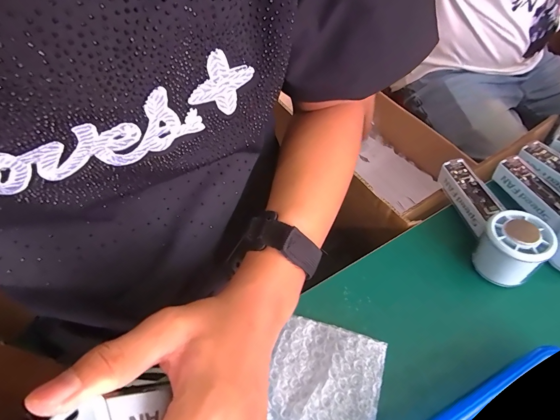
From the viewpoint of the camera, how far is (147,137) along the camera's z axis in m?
0.18

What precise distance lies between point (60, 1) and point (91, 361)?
15.0 centimetres

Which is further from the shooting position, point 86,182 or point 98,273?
point 98,273

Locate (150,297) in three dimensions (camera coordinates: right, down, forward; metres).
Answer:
(-0.111, 0.076, 0.286)

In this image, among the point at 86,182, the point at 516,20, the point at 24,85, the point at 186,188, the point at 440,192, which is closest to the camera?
the point at 24,85

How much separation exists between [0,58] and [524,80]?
992 millimetres

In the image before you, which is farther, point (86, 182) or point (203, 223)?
point (203, 223)

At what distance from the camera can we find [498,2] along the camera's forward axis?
622mm

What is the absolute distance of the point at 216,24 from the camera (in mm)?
158

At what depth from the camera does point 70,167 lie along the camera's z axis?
0.18 m

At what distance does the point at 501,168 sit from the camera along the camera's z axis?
36.3 cm

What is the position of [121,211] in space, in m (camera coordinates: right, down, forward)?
(-0.120, 0.001, 0.254)

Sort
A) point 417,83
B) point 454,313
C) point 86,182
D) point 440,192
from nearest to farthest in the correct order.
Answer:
point 86,182 < point 454,313 < point 440,192 < point 417,83

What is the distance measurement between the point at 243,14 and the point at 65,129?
104 millimetres

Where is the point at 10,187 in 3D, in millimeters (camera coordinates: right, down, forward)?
(-142, -12, 182)

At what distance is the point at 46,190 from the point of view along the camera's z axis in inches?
7.63

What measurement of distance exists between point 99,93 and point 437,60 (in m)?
0.82

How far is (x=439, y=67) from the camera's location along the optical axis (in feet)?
2.47

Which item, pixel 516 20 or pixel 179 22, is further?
pixel 516 20

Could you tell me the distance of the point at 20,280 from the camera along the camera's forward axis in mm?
241

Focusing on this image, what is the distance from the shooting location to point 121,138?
0.575 feet

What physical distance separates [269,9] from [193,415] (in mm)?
201

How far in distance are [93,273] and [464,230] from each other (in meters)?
0.37
